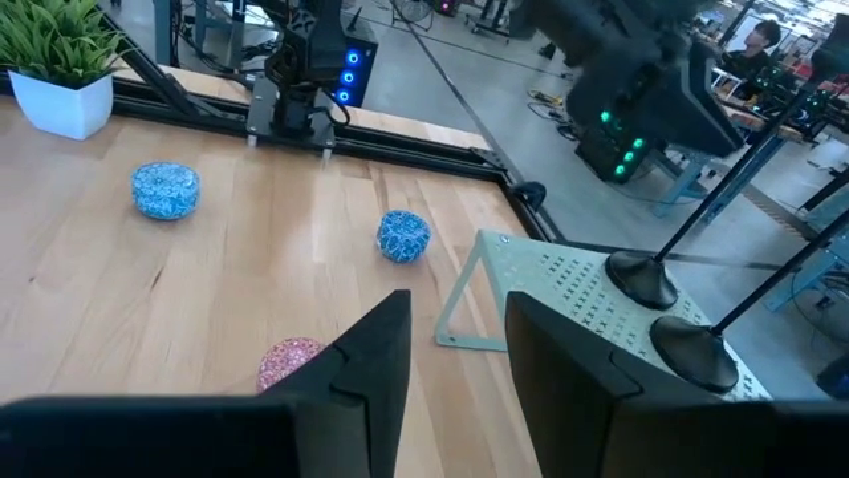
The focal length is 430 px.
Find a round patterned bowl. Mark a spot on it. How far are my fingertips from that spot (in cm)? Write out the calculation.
Where the fingertips would meet: pixel (464, 309), depth ≈ 10.9 cm
Round patterned bowl: pixel (293, 352), depth ≈ 33.4 cm
Ahead = object depth - fingertip depth = 33.4 - 10.9 = 22.5 cm
Right of the fingertips ≈ -11.1 cm
Down from the fingertips ≈ 7.2 cm
Distance = √(ahead² + right² + down²) = √(22.5² + (-11.1)² + 7.2²) = 26.1 cm
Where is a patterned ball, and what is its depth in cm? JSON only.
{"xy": [166, 181], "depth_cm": 43.8}
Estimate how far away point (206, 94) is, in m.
0.67
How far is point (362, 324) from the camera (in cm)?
8.4
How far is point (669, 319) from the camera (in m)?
0.35
